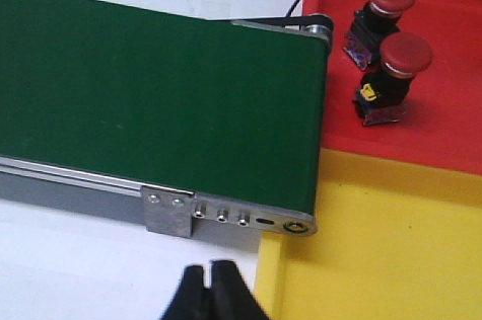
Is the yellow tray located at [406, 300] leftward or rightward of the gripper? right
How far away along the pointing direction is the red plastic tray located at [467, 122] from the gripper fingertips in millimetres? 328
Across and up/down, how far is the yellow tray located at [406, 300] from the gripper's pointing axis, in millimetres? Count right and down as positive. [138, 143]
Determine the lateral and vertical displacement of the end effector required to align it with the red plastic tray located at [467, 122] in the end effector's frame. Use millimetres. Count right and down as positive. [222, 47]
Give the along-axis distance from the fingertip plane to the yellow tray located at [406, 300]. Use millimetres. 204
